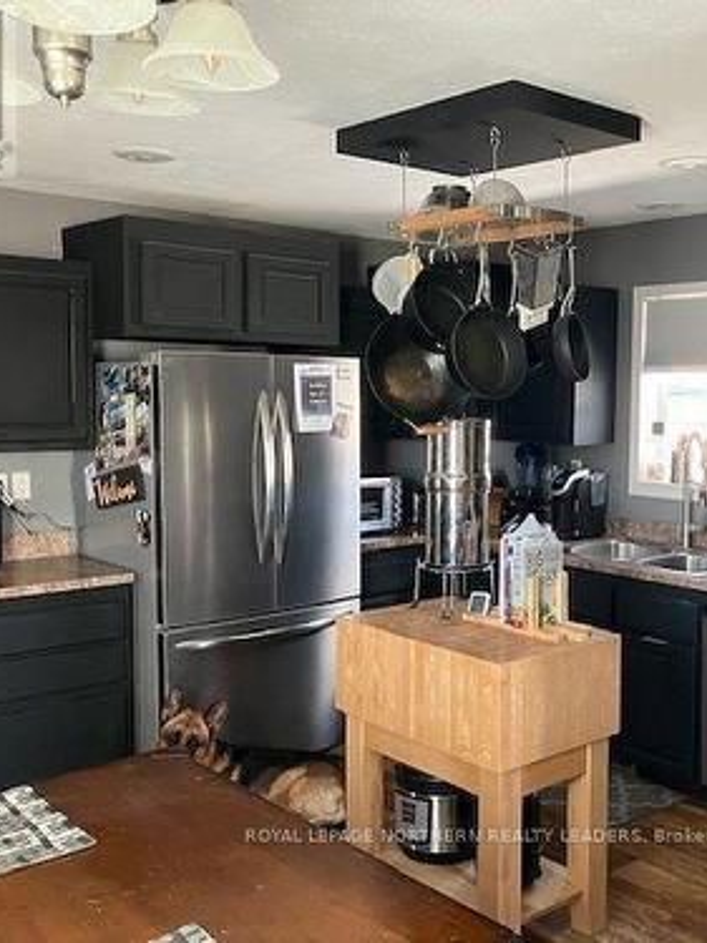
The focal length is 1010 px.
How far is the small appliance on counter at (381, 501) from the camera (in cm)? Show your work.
Edges: (381, 476), (381, 533)
True size ≈ 25.9 cm
Apparent size = 533 - 476 = 57 px
Depth = focal length * true size / apparent size = 1010 * 25.9 / 57 = 458.9 cm
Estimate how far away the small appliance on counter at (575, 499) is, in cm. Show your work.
Edges: (579, 466), (579, 540)
True size ≈ 34.6 cm
Apparent size = 540 - 466 = 74 px
Depth = focal length * true size / apparent size = 1010 * 34.6 / 74 = 472.2 cm
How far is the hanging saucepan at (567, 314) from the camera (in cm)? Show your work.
Edges: (567, 244), (586, 379)
True size ≈ 38.5 cm
Apparent size = sqrt((586 - 567)^2 + (379 - 244)^2) = 136 px
Depth = focal length * true size / apparent size = 1010 * 38.5 / 136 = 285.9 cm
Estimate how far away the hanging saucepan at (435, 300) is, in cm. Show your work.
Edges: (472, 261), (426, 337)
True size ≈ 25.4 cm
Apparent size = sqrt((472 - 426)^2 + (337 - 261)^2) = 89 px
Depth = focal length * true size / apparent size = 1010 * 25.4 / 89 = 288.2 cm
